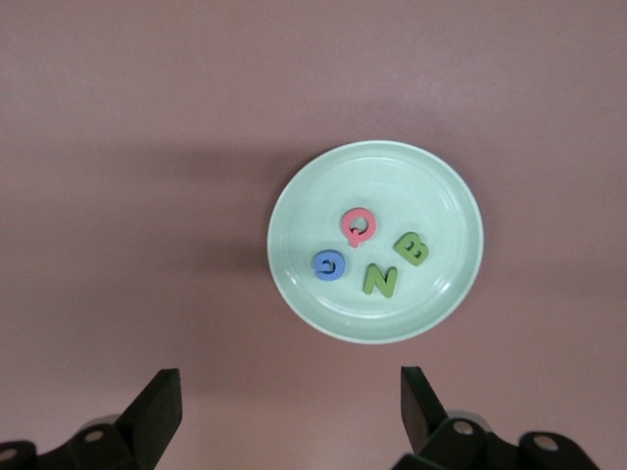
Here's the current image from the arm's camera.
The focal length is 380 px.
In image terms, the vertical direction the pale green plate @ (412, 191) must move to reach the green letter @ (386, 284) is down.
For it to be horizontally centred in the picture, the pale green plate @ (412, 191) would have to travel to the left.
